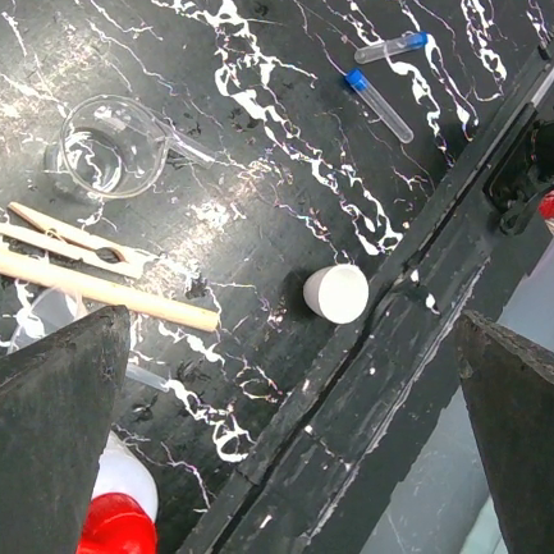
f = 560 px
Q: Teleop here, how wide is the tiny white cup so I can set the jaws (meters)?
A: ~0.050 m
